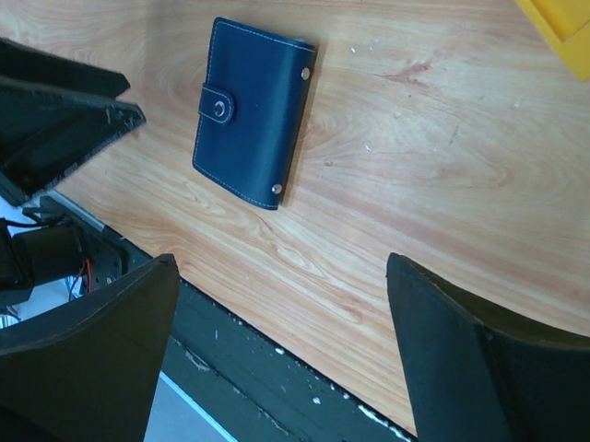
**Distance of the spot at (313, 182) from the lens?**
9.9 inches from the camera.

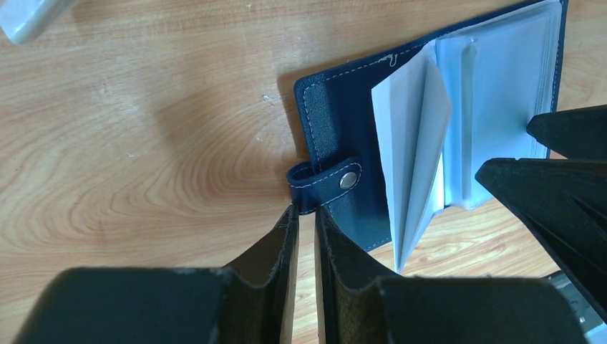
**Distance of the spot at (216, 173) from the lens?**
5.4 inches from the camera.

